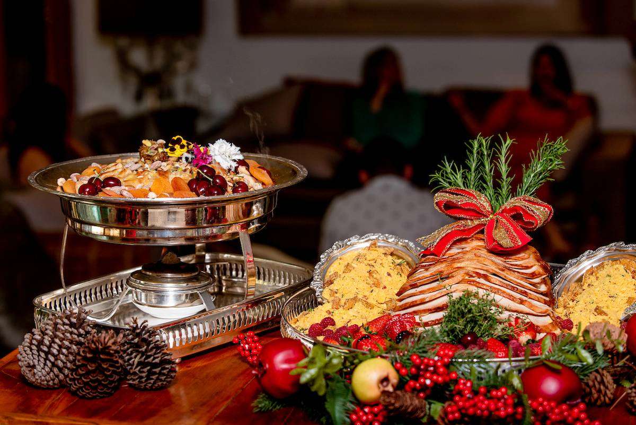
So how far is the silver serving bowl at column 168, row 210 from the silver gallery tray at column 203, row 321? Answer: 0.17 metres
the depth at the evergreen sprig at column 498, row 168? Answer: 1.66 metres
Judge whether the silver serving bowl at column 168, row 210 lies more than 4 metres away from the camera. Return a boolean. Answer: false
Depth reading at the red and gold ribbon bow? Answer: 1.58 metres
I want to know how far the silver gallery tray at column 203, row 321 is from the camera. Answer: 1.62 metres
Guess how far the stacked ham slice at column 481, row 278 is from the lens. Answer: 1.51 metres
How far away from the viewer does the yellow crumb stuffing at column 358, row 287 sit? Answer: 1.64 metres
